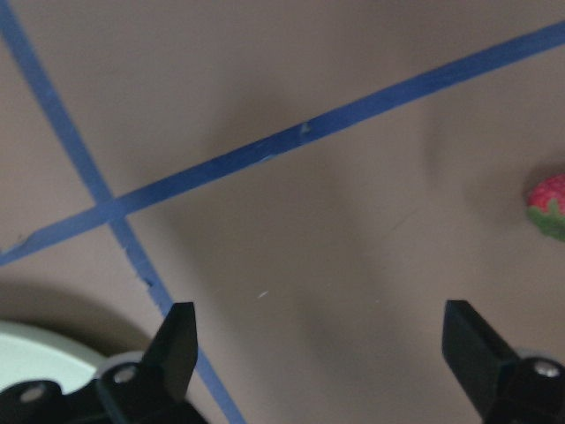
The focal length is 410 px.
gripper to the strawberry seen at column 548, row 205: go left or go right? right
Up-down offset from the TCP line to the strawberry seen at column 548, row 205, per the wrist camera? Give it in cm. up by 3.5
